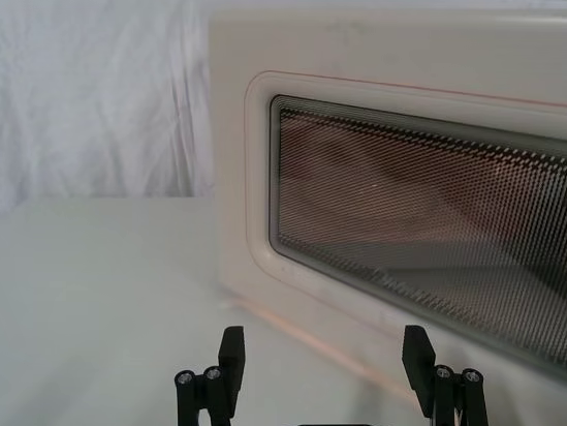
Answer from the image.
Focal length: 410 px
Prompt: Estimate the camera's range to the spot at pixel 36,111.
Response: 64.8 cm

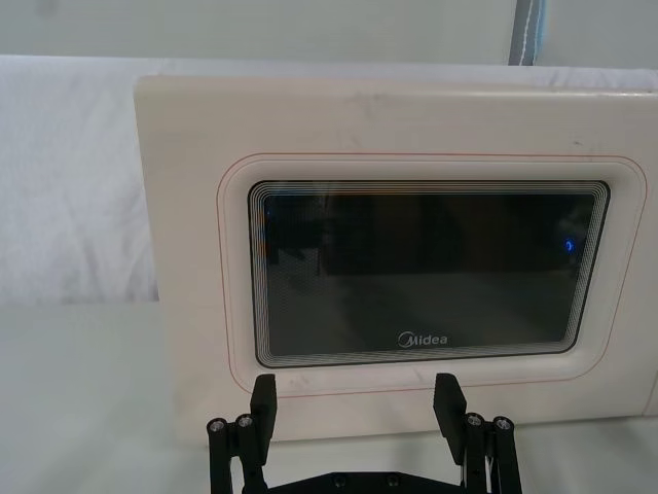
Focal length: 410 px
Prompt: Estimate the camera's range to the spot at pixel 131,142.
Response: 54.1 cm

